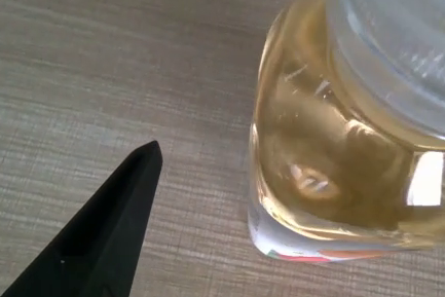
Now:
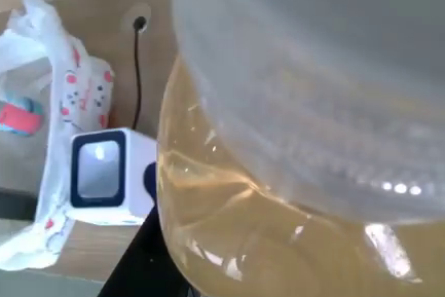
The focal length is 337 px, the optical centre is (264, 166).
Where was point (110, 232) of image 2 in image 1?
out of view
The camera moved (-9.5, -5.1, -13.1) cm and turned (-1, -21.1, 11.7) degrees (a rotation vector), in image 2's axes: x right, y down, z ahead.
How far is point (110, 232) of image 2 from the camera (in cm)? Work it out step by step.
Same point in image 1: out of view, so can't triangulate
Depth: about 45.8 cm
